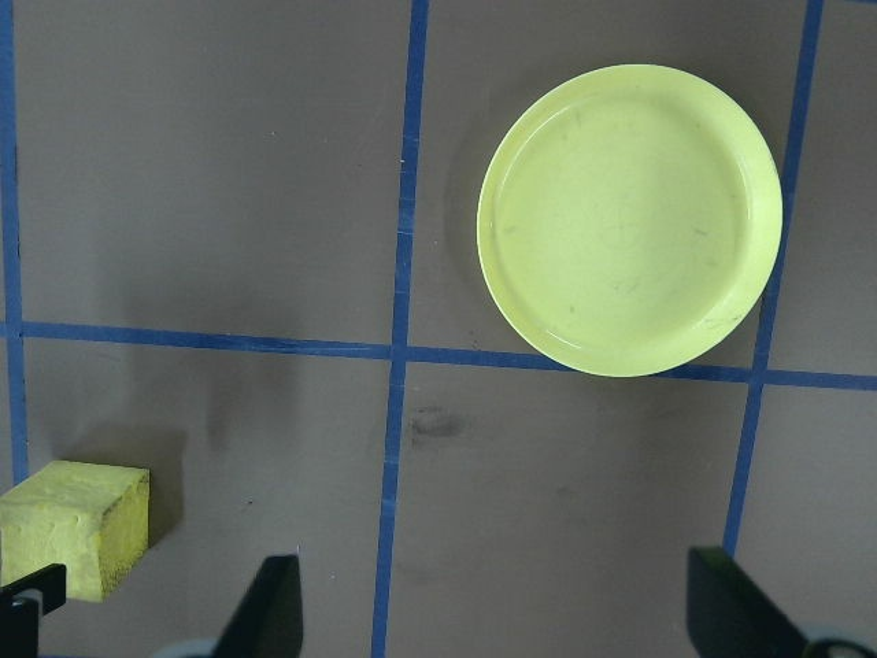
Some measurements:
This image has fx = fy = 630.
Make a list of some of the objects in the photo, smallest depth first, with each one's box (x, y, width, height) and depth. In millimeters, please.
- yellow sponge block: [0, 461, 149, 141]; 362 mm
- yellow plate: [477, 64, 304, 312]; 394 mm

